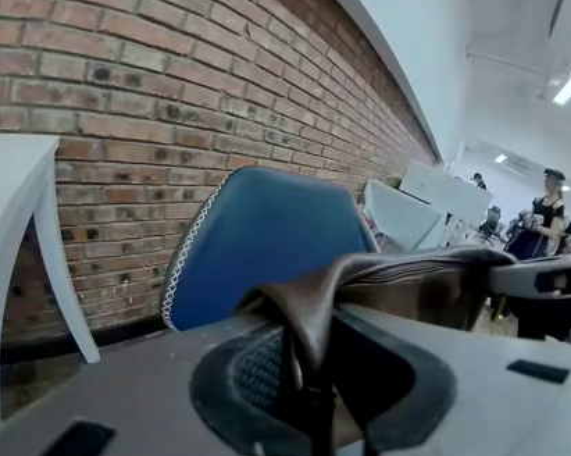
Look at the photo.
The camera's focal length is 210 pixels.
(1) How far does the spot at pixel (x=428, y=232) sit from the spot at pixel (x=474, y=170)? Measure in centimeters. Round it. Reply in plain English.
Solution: The estimated distance from the spot at pixel (x=428, y=232) to the spot at pixel (x=474, y=170) is 524 cm.
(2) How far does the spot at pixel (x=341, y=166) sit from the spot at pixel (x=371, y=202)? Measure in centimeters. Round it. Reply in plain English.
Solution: The estimated distance from the spot at pixel (x=341, y=166) to the spot at pixel (x=371, y=202) is 49 cm.
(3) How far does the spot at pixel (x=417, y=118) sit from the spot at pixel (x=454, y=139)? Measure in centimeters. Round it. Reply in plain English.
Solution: The estimated distance from the spot at pixel (x=417, y=118) to the spot at pixel (x=454, y=139) is 224 cm.
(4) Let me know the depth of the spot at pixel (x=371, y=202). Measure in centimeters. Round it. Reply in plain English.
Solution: The distance from the camera to the spot at pixel (x=371, y=202) is 146 cm.
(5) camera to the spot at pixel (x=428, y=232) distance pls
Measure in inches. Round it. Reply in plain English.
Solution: In this image, the depth of the spot at pixel (x=428, y=232) is roughly 47 in.
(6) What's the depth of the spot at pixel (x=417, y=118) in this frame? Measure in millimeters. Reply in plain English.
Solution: The spot at pixel (x=417, y=118) appears at a camera distance of 1610 mm.
